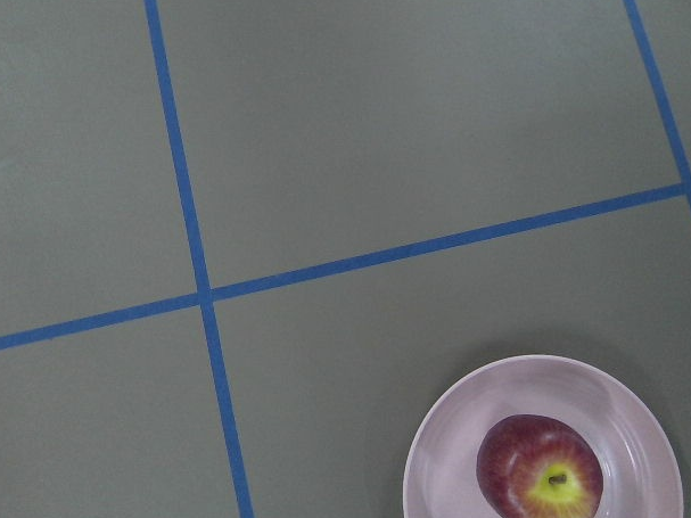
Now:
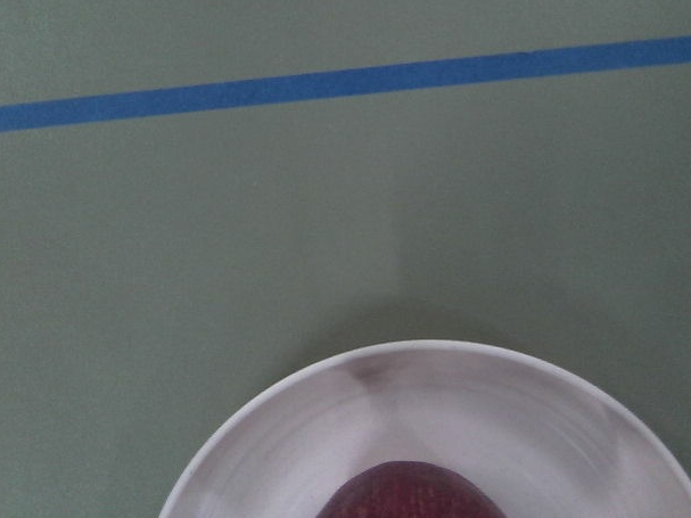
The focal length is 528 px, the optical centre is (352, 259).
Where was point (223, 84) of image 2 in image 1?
[393, 247]
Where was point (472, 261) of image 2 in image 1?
[526, 318]
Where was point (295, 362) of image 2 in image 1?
[446, 380]
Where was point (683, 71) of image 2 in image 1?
[608, 217]
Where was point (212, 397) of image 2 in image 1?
[407, 403]
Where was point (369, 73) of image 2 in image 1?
[462, 234]
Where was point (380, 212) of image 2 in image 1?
[478, 300]
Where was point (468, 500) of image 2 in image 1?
[550, 421]
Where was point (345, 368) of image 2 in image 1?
[479, 376]
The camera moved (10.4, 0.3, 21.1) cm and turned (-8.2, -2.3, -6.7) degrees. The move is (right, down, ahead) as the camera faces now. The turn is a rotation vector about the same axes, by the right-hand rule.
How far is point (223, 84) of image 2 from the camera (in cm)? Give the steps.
Same point in image 1: (393, 247)
Lens distortion: small
Without the rotation = (393, 247) rotated by (8.2, 2.3, 6.7) degrees = (421, 177)
Disparity in x = 421 - 223 = 198 px
Pixels from centre = 421 - 352 = 69 px
Depth = (focal length × move right - pixels from centre × move ahead) / disparity = (528 × 10.4 - 69 × 21.1) / 198 = (5491.2 - 1455.9) / 198 = 4035.3 / 198 = 20.4 cm
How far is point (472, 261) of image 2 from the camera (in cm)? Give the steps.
Same point in image 1: (526, 318)
Lens distortion: small
Without the rotation = (526, 318) rotated by (8.2, 2.3, 6.7) degrees = (544, 264)
Disparity in x = 544 - 472 = 72 px
Pixels from centre = 544 - 352 = 192 px
Depth = (focal length × move right - pixels from centre × move ahead) / disparity = (528 × 10.4 - 192 × 21.1) / 72 = (5491.2 - 4051.2) / 72 = 1440 / 72 = 20.0 cm
